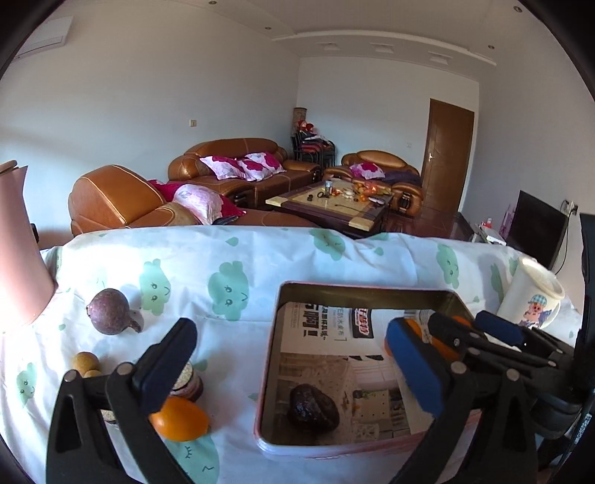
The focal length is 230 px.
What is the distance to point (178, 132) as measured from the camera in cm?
210.3

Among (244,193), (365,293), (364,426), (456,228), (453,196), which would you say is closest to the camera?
(364,426)

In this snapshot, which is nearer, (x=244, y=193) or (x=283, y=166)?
(x=244, y=193)

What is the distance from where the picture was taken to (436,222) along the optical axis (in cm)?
305.2

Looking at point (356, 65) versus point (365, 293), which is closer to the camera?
point (365, 293)

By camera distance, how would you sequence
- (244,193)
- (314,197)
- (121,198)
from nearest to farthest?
(121,198) < (314,197) < (244,193)

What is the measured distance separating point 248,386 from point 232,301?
0.099m

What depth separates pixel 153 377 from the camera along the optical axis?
6.1 centimetres

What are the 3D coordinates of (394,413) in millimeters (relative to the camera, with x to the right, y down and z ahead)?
(83, 127, 136)

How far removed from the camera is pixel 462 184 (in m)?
3.183

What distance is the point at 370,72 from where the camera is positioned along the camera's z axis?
302.0 centimetres

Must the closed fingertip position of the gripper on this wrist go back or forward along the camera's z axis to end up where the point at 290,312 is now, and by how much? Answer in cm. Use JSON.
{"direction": "forward", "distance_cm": 9.5}

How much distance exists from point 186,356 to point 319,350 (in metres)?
0.140

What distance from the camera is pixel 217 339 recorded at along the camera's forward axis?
0.652 ft

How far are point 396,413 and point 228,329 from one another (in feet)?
0.571

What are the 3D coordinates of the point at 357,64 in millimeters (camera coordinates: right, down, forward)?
(1268, -3586, 3030)

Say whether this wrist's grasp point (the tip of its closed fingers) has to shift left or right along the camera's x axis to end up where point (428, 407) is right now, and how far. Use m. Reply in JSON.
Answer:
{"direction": "right", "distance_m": 0.049}

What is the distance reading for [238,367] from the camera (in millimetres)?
175

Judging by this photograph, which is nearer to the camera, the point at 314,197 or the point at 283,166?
the point at 314,197

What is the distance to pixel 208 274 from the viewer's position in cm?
23.1

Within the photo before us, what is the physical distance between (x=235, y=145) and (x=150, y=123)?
120.3 cm

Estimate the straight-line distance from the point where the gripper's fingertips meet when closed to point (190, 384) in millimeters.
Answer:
93

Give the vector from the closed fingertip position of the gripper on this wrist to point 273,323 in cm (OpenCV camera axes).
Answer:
(-1.3, 1.7, 3.4)

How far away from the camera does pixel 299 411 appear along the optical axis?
0.118m

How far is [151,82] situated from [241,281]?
260.2cm

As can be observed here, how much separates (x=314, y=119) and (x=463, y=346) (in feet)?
15.336

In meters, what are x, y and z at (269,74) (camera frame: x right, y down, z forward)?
(-0.365, -3.036, 2.941)
